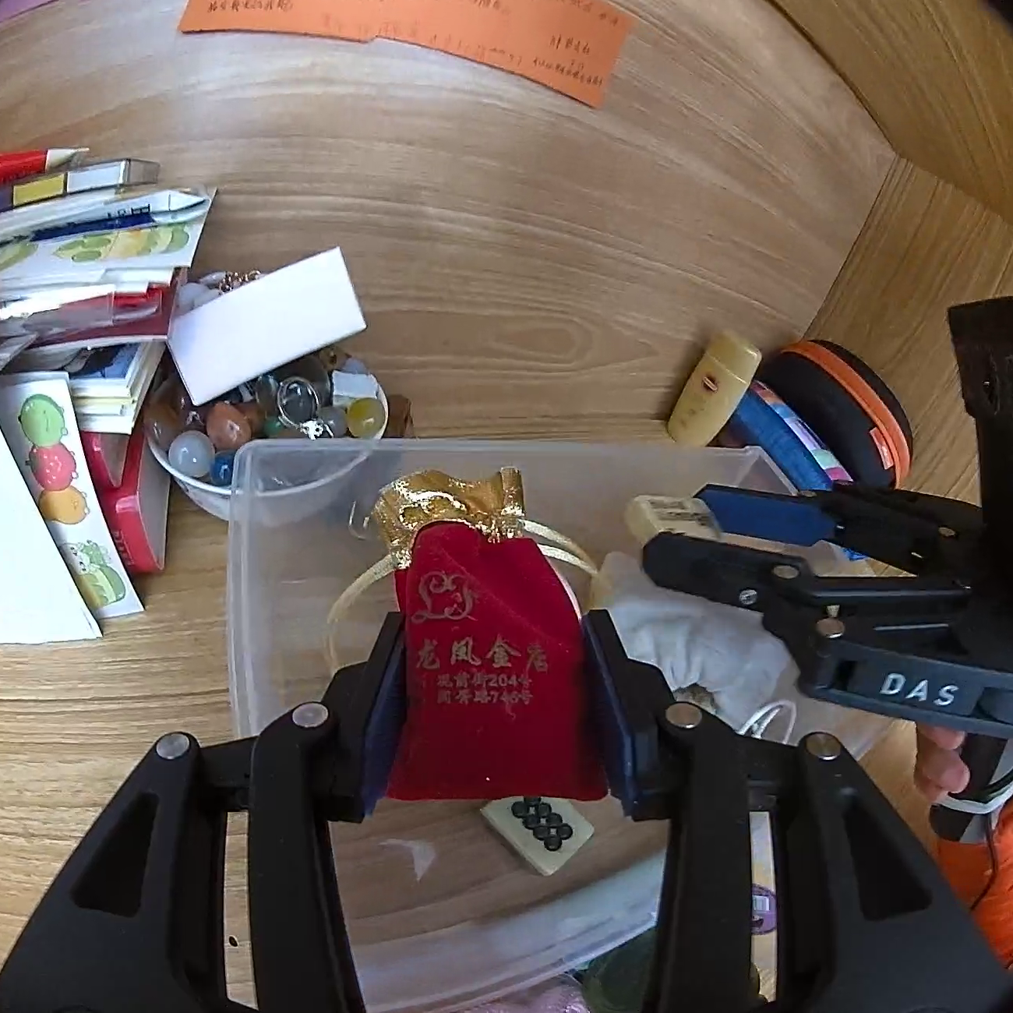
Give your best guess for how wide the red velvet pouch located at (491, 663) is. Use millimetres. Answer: 37 millimetres.
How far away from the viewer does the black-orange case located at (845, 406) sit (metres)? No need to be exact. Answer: 0.31 metres.
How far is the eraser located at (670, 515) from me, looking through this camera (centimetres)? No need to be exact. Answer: 16 centimetres.
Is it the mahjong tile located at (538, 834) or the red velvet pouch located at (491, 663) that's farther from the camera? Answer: The mahjong tile.
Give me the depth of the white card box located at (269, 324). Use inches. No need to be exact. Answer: 6 inches.
